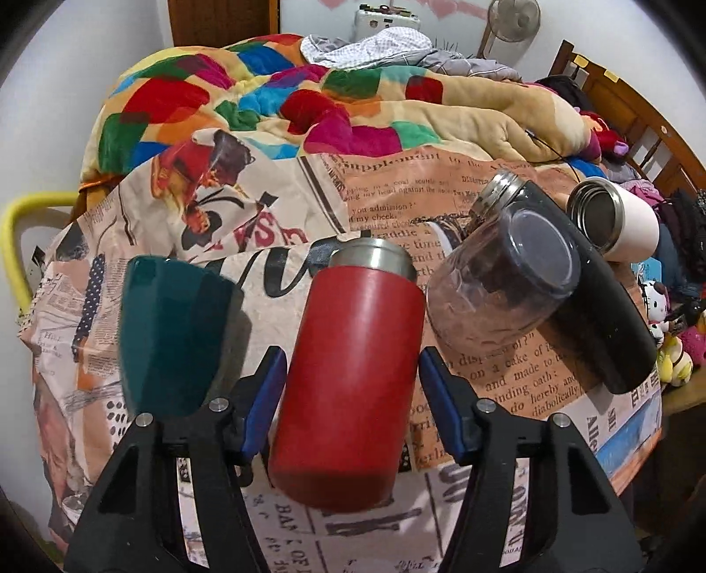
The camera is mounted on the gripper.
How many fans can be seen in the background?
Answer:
There is one fan.
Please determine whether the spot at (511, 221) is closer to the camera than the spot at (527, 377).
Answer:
Yes.
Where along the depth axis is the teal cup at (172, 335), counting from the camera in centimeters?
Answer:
9.9 centimetres.
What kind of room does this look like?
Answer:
Bedroom
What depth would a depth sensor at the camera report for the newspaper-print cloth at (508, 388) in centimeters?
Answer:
15.5 centimetres.
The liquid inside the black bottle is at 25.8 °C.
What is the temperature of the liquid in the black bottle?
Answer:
25.8 °C
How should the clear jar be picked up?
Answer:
Gently, without squeezing hard
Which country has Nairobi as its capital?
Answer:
Nairobi is the capital of Kenya.
